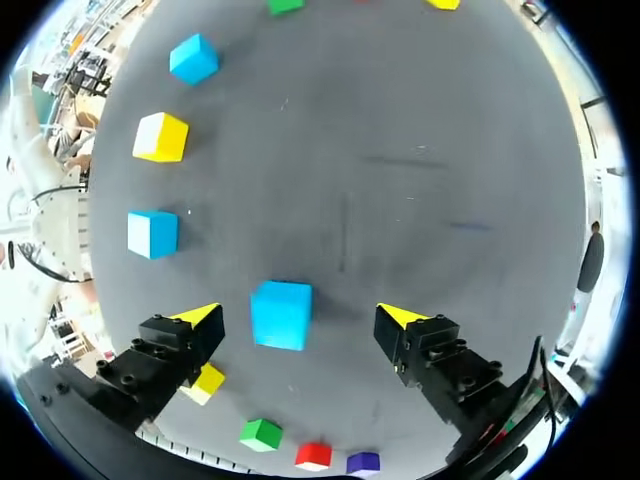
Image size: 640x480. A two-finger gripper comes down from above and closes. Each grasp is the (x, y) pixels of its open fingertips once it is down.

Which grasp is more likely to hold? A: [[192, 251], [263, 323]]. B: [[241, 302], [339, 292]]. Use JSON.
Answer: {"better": "B", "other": "finger_hits_object"}

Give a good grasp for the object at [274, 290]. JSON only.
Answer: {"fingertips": [[245, 266], [328, 342]]}

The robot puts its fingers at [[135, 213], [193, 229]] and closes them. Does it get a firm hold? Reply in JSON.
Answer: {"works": true}

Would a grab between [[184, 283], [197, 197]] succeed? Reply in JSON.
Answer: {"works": false, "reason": "misses"}

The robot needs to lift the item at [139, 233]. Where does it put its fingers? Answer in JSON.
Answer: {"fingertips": [[154, 266], [160, 189]]}

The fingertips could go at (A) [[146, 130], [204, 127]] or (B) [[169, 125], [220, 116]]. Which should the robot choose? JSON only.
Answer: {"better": "A", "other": "finger_hits_object"}

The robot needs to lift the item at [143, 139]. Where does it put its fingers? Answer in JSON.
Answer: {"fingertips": [[161, 184], [179, 101]]}

